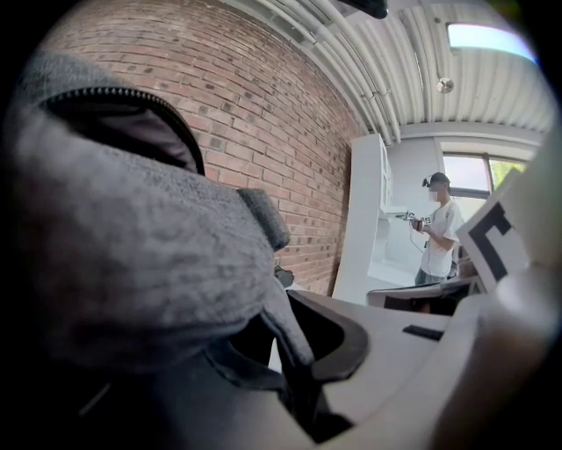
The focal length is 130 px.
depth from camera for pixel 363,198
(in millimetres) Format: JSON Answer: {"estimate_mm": 934}
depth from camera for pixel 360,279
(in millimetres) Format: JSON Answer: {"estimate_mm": 906}
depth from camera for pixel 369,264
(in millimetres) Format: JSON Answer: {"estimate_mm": 870}
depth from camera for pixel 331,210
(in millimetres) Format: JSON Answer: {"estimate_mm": 971}
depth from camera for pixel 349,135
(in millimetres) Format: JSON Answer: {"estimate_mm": 1124}
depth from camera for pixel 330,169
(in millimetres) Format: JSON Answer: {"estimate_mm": 914}
